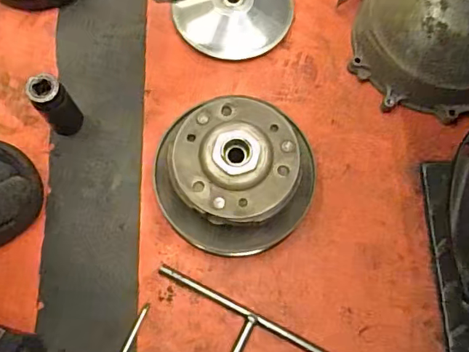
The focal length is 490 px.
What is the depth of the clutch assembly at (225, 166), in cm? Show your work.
Endpoints: (154, 175), (316, 175)
True span ≈ 15.3 cm
Span in pixels = 316 − 154 = 162 px
Depth = focal length × true span / span in pixels = 490 × 15.3 / 162 = 46.3 cm
